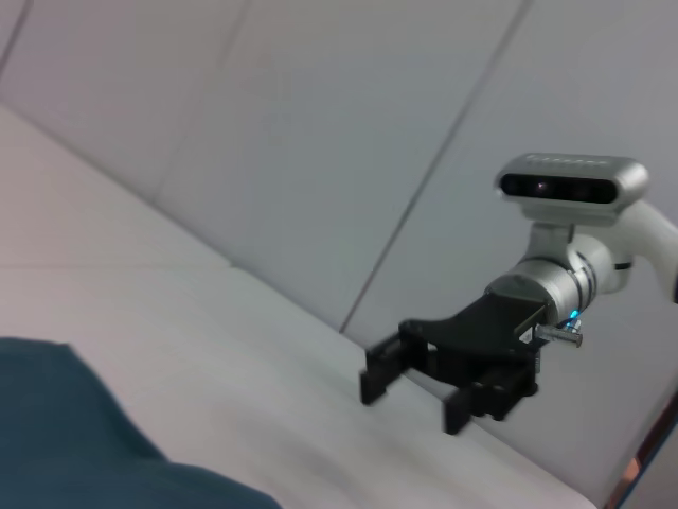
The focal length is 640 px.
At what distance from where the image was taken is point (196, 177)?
103.1 cm

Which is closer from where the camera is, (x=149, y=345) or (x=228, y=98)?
(x=149, y=345)

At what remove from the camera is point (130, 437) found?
17.16 inches

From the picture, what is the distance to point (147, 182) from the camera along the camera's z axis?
106.3 centimetres

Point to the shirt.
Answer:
[64,452]

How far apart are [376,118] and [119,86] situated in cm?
45.4

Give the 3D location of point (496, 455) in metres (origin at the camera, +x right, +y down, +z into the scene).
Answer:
(0.198, 0.237, 0.785)

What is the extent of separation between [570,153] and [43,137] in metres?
0.837

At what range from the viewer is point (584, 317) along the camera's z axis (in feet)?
2.675

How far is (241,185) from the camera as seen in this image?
39.38 inches

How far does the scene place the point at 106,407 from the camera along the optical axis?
1.480ft

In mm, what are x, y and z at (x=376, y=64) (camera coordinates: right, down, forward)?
(62, -276, 916)

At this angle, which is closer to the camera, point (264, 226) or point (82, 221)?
point (82, 221)

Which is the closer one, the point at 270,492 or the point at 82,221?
the point at 270,492

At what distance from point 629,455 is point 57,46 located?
3.522 ft

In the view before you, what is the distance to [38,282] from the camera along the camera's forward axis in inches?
23.09

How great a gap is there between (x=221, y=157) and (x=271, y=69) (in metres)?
0.155

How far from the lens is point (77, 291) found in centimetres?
61.2
